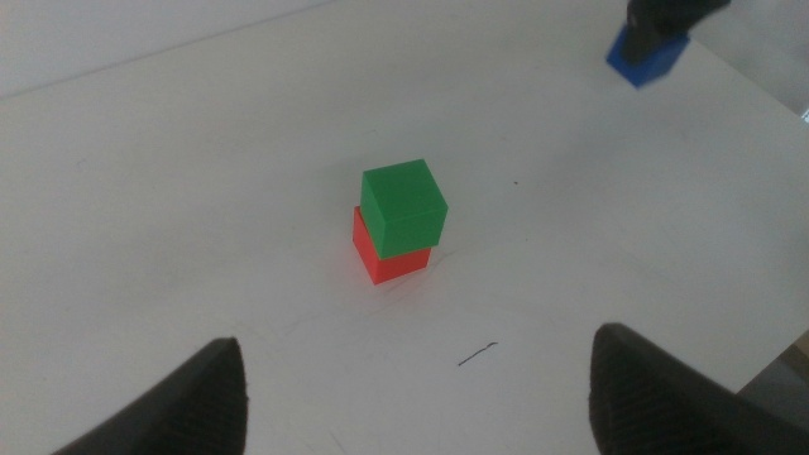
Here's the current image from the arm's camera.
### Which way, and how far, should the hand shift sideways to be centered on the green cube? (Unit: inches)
0.2 in left, more or less.

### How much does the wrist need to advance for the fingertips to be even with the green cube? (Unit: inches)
11.8 in more.

